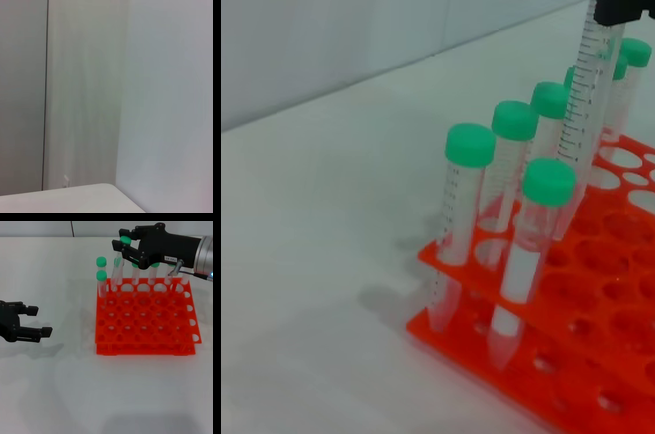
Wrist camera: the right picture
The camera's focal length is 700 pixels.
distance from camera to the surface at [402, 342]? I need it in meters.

Roughly 0.330 meters from the viewpoint.

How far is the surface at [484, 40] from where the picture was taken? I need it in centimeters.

Around 67.2 centimeters.

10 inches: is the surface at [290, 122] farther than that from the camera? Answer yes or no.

Yes

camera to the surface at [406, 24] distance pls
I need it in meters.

Roughly 0.575 meters.

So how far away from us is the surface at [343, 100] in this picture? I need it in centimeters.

Maybe 52.1 centimeters.

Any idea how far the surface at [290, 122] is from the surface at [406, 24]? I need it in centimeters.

Approximately 15.2 centimeters.

